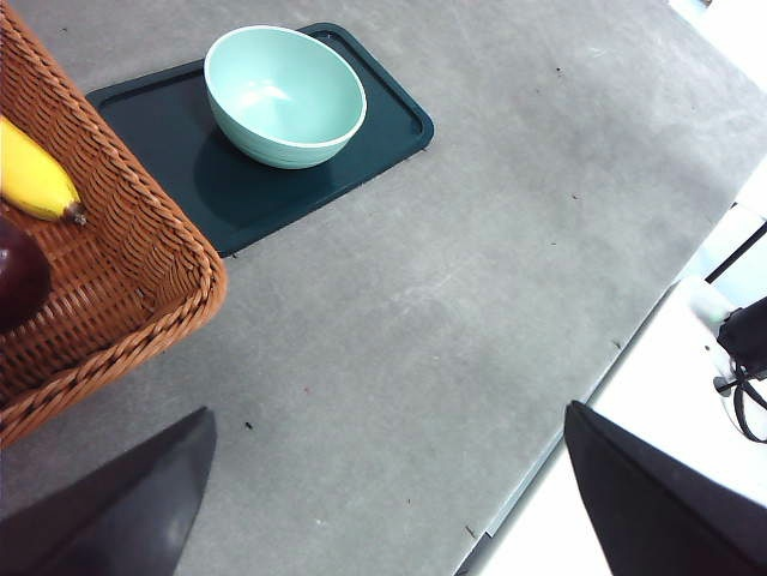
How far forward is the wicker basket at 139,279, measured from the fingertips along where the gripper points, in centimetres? 21.9
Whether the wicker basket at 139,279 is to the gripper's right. no
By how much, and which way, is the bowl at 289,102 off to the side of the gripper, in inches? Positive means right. -3.5
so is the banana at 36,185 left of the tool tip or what yes
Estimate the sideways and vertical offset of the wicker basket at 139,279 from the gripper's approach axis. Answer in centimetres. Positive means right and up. (-16.0, -4.4)
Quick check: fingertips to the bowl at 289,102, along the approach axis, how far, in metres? 0.390
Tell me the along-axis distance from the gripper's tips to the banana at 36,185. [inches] 8.3
